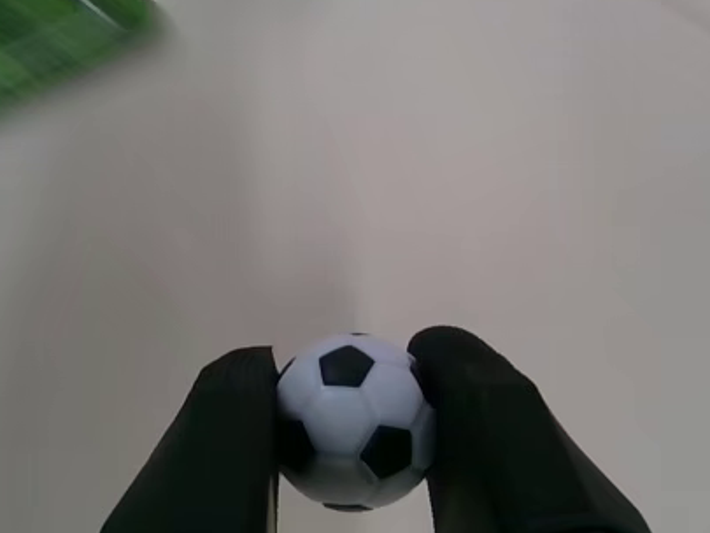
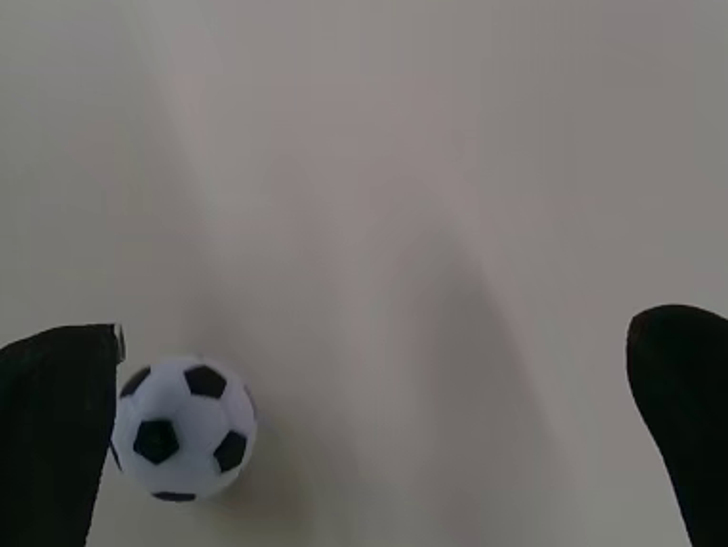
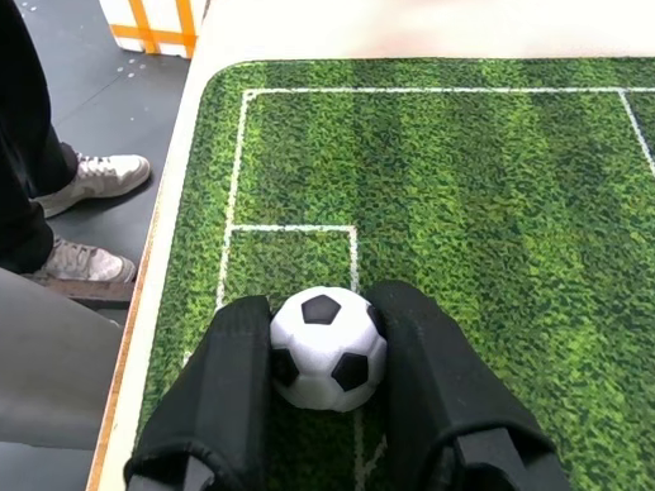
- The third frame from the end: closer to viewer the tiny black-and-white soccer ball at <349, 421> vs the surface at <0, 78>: the tiny black-and-white soccer ball at <349, 421>
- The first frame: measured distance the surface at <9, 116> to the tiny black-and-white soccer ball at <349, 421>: 15.3 centimeters
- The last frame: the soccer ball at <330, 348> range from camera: 7.7 centimeters
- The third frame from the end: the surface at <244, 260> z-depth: 17.3 centimeters
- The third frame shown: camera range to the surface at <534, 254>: 11.3 centimeters
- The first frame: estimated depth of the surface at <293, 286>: 17.0 centimeters
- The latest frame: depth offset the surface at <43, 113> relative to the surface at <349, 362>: 63.7 centimeters
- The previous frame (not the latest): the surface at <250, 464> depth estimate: 13.7 centimeters
